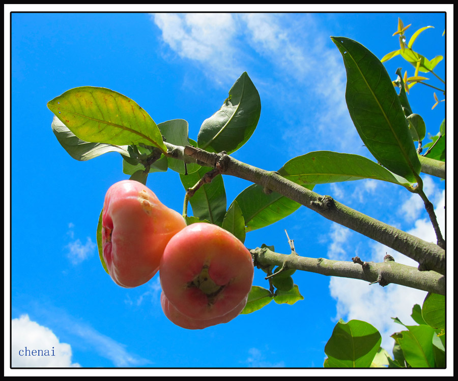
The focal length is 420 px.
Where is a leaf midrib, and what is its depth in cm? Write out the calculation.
Pixel: (385, 117)
Edge pixels: (343, 46), (416, 177)
Span in the image = sqrt((416 - 343)^2 + (177 - 46)^2) = 150 px
Actual span ≈ 8.0 cm
Depth = focal length * actual span / span in the image = 420 * 8.0 / 150 = 22.4 cm
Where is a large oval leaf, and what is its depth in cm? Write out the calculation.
Pixel: (377, 110)
Edge pixels: (343, 37), (410, 181)
Span in the image = sqrt((410 - 343)^2 + (181 - 37)^2) = 159 px
Actual span ≈ 8.6 cm
Depth = focal length * actual span / span in the image = 420 * 8.6 / 159 = 22.7 cm
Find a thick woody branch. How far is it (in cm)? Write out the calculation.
Pixel: (322, 206)
Edge pixels: (165, 143), (444, 261)
Span in the image = sqrt((444 - 165)^2 + (261 - 143)^2) = 303 px
Actual span ≈ 14.9 cm
Depth = focal length * actual span / span in the image = 420 * 14.9 / 303 = 20.7 cm
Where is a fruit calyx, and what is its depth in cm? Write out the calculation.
Pixel: (206, 284)
Edge pixels: (198, 274), (216, 297)
Span in the image = sqrt((216 - 198)^2 + (297 - 274)^2) = 29 px
Actual span ≈ 1.4 cm
Depth = focal length * actual span / span in the image = 420 * 1.4 / 29 = 20.3 cm
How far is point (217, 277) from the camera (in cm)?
20.2
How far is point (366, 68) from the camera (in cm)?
21.9
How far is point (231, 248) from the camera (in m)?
0.203
